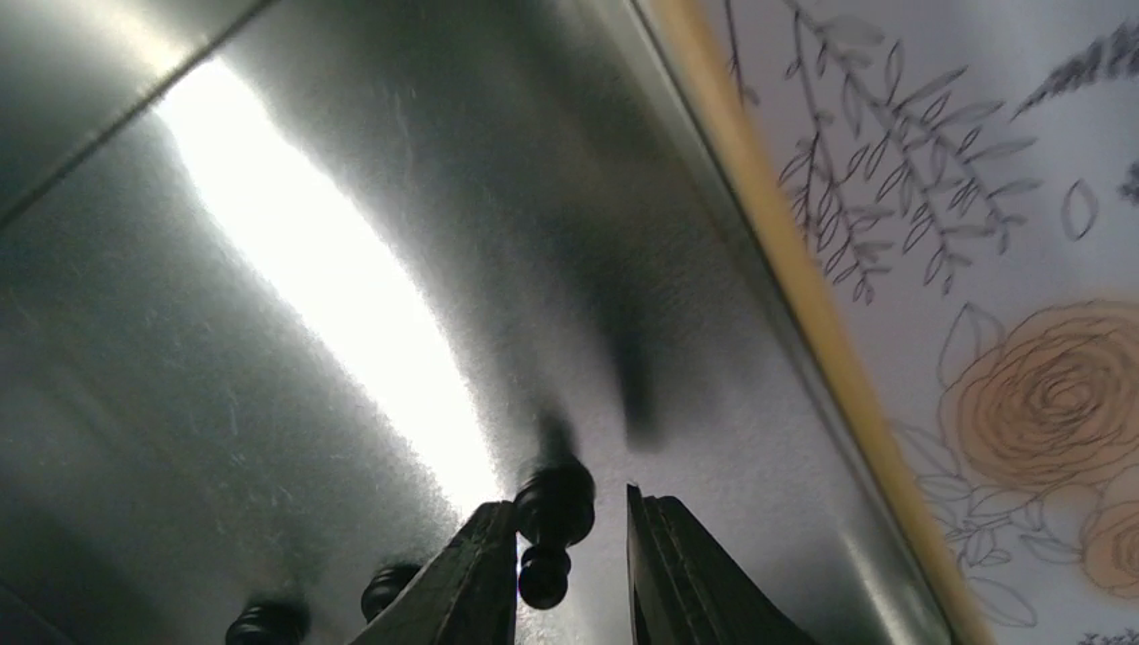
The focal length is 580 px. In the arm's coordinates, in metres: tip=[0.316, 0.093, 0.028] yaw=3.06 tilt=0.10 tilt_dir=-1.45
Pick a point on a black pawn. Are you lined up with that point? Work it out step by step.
Black pawn: pixel (555, 497)
Spot straight below the gripper: (586, 471)
Offset right in the picture ~ -0.006 m
Offset up in the picture ~ -0.003 m
Picture right, in the arm's axes = (cos(yaw), sin(yaw)) = (cos(3.06), sin(3.06)) = (-0.997, 0.082)
Picture up, in the arm's axes = (-sin(yaw), cos(yaw)) = (-0.082, -0.997)
Move = offset right * picture right + offset up * picture up = -0.006 * (-0.997, 0.082) + (-0.003) * (-0.082, -0.997) = (0.006, 0.002) m
Target = tip + move = (0.316, 0.093) + (0.006, 0.002) = (0.322, 0.095) m
Distance to move = sqrt(0.006**2 + 0.002**2) = 0.006 m
Lined up (within 0.02 m)? 0.006 < 0.02, so yes
